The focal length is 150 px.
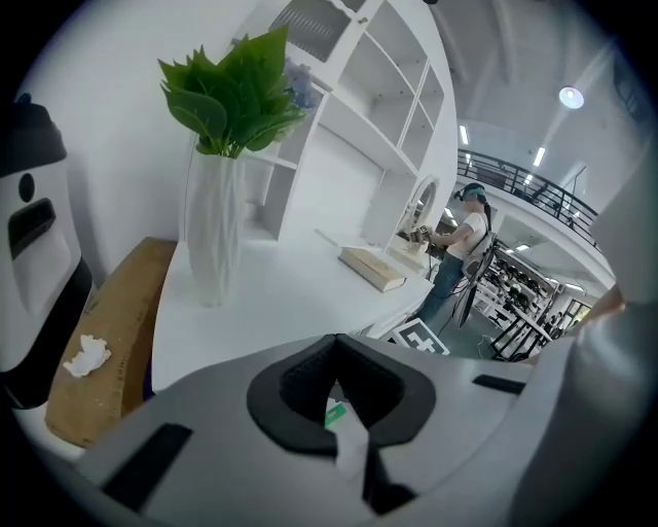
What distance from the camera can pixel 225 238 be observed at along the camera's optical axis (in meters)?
0.165

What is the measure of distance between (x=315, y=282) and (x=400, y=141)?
28.12 inches

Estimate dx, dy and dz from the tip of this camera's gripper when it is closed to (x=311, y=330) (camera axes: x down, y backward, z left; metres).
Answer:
(0.059, -0.128, 0.041)

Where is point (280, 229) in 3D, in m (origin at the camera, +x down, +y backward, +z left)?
(-0.104, -0.475, 0.163)

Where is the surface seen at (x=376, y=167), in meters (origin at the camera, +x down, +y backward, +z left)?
(-0.595, -0.870, -0.288)

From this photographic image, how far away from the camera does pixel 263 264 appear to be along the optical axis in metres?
0.359

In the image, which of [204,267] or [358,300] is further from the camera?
[358,300]

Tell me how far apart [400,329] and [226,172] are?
262 millimetres

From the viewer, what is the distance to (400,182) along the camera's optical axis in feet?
2.813

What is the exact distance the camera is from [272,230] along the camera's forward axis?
1.696 feet

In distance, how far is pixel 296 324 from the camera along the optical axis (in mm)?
238

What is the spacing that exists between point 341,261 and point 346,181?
51.0 centimetres

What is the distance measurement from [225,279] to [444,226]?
602.7 centimetres

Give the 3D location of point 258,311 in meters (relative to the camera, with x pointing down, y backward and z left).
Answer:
(0.081, -0.232, 0.118)

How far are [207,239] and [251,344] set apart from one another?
5.64 inches

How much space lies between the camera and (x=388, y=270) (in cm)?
52.1

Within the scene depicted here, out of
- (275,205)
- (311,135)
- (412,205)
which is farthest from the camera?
(412,205)

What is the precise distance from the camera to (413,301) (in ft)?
1.683

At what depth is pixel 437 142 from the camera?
1.114m

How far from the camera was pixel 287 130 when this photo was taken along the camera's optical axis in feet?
0.617

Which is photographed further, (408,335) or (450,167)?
(450,167)

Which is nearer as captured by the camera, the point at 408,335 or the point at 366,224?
the point at 408,335

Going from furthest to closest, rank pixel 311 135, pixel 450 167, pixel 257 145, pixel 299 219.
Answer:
pixel 450 167
pixel 299 219
pixel 311 135
pixel 257 145

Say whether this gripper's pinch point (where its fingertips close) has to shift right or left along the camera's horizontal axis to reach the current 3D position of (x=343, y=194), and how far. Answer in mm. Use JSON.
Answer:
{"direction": "right", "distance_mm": 64}

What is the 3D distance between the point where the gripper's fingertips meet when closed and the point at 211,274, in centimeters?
18.1

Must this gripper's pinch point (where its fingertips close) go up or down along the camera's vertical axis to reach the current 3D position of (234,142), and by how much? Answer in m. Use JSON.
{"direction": "up", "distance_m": 0.188}

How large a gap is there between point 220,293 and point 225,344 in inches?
2.93
